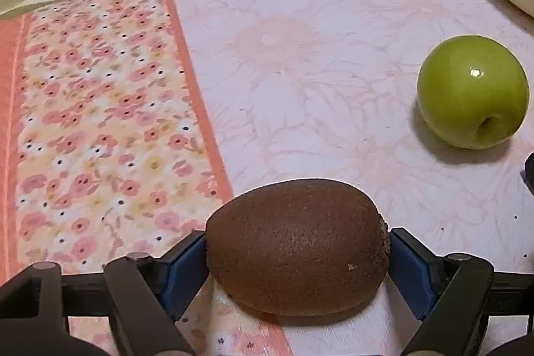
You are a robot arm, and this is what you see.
Horizontal move in the image needed to bring the apple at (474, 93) to the brown kiwi: left.
In this shot, the vertical image direction of the brown kiwi with respect to the apple is down.
